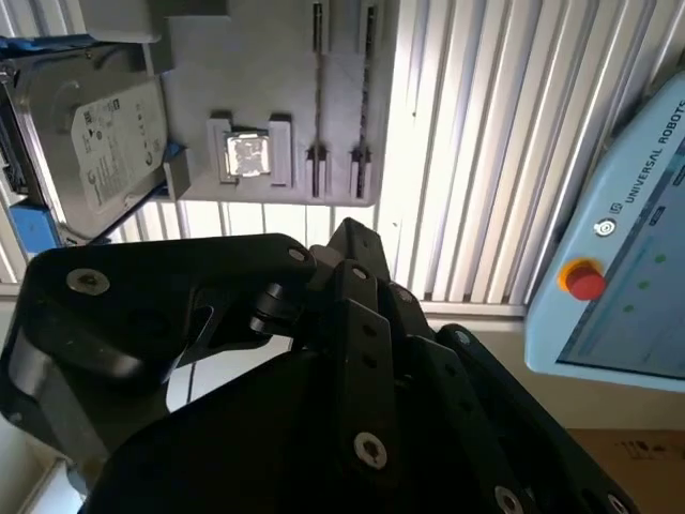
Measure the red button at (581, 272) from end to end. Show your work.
True size ≈ 3.6 cm
Opposite edges: (581, 258), (581, 300)
Size in pixels = 300 - 258 = 42 px
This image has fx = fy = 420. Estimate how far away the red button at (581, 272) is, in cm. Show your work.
Depth = focal length · true size / size in pixels = 420 · 3.6 / 42 = 36.0 cm
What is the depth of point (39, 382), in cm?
6.9
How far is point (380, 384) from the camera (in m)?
0.08
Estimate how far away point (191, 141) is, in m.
0.34
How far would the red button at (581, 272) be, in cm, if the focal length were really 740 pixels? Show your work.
Depth = focal length · true size / size in pixels = 740 · 3.6 / 42 = 63.4 cm
